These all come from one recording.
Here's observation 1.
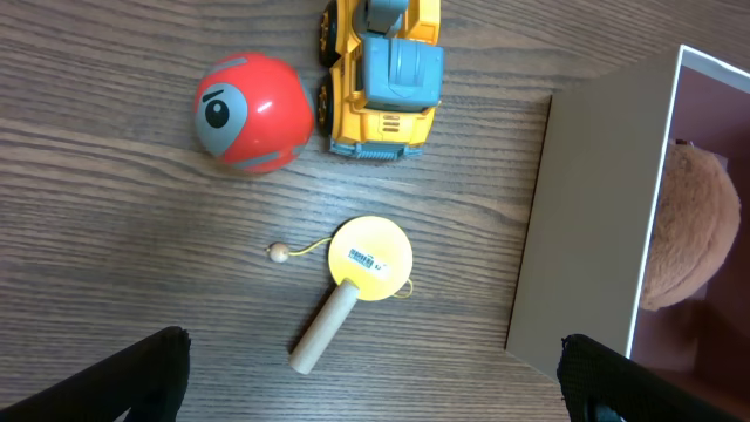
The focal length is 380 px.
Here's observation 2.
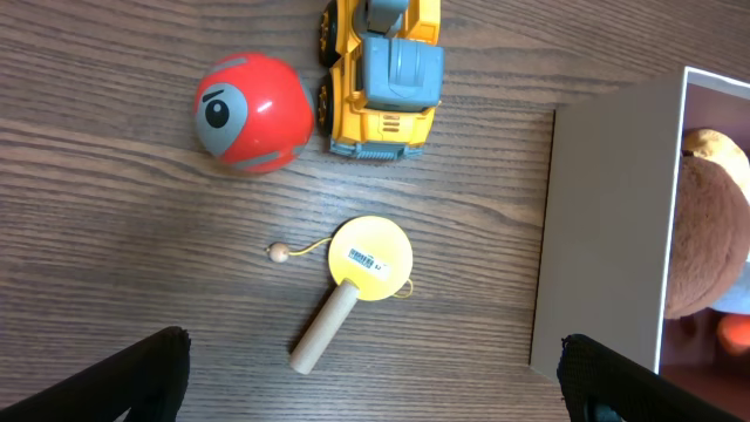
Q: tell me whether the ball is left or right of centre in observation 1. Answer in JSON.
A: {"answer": "left"}
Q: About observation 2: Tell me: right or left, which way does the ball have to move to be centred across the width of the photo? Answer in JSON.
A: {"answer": "right"}
